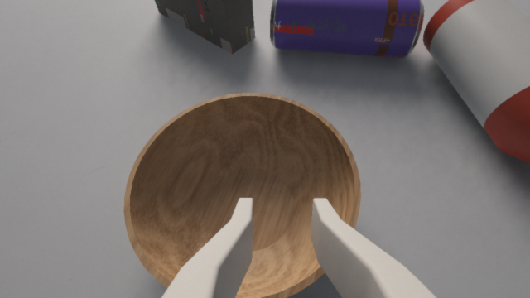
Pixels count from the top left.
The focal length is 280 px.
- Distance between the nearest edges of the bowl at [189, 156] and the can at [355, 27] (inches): 4
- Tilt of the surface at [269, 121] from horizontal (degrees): 62
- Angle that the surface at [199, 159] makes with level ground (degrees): 42
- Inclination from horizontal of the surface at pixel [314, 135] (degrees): 71
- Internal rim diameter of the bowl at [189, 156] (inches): 5
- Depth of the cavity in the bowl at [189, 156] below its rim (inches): 2
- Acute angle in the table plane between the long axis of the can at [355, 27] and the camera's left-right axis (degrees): 10
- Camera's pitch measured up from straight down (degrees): 34
